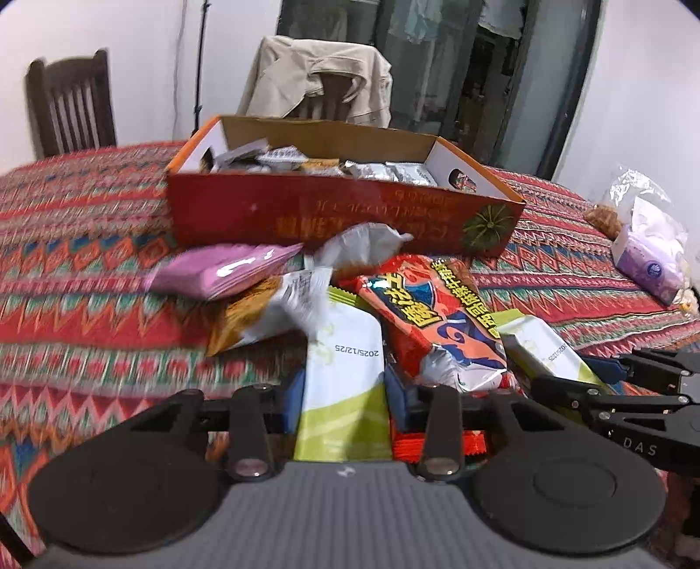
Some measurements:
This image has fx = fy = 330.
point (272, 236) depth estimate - 25.8 centimeters
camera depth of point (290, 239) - 26.4 centimeters
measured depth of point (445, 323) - 18.2 centimeters
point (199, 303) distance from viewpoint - 20.7 centimeters
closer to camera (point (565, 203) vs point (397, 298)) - point (397, 298)
